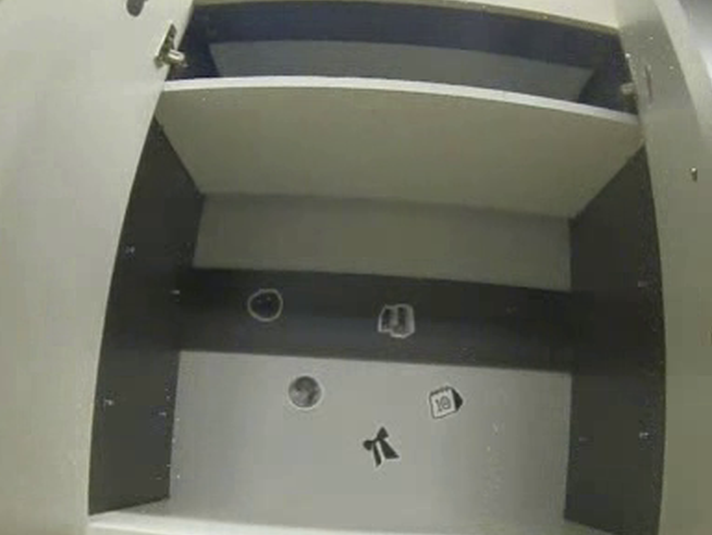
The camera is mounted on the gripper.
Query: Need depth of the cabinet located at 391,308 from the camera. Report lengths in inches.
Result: 28.6 inches
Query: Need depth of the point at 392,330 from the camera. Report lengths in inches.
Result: 28.2 inches
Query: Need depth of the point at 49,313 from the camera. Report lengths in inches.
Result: 14.1 inches
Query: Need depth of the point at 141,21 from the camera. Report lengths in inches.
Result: 18.6 inches
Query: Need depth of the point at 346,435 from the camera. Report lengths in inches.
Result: 26.5 inches
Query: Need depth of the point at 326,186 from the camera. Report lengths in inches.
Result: 29.4 inches
